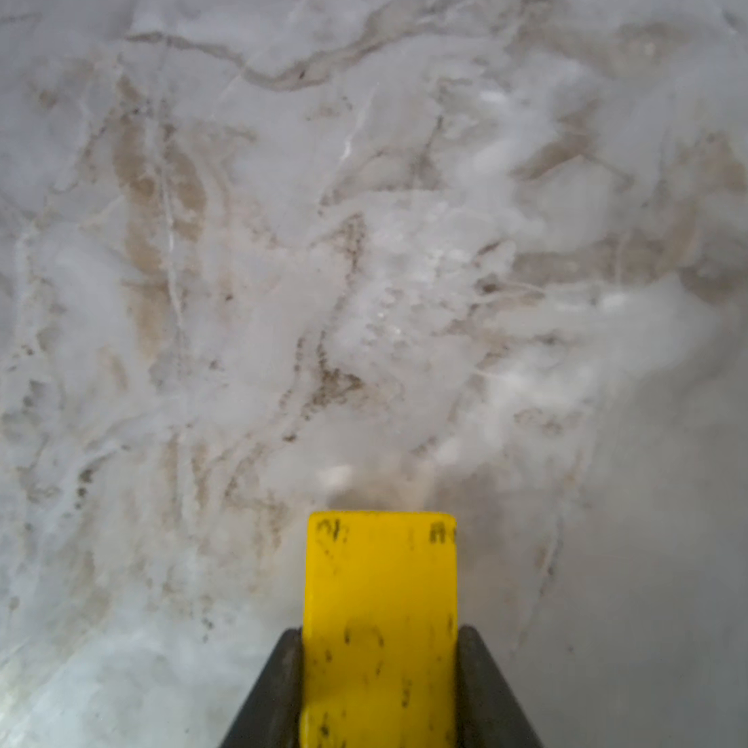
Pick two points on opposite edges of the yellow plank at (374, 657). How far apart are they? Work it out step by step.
Actual span ≈ 2.8 cm
Opposite edges: (305, 657), (454, 658)
Apparent span = sqrt((454 - 305)^2 + (658 - 657)^2) = 149 px
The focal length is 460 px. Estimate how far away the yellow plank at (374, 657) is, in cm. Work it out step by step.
Distance from the camera = focal length * actual span / apparent span = 460 * 2.8 / 149 = 8.6 cm
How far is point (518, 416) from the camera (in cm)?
11.3
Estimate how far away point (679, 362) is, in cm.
11.6
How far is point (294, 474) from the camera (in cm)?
10.9
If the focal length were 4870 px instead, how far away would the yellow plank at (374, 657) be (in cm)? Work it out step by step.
Distance from the camera = focal length * actual span / apparent span = 4870 * 2.8 / 149 = 91.5 cm
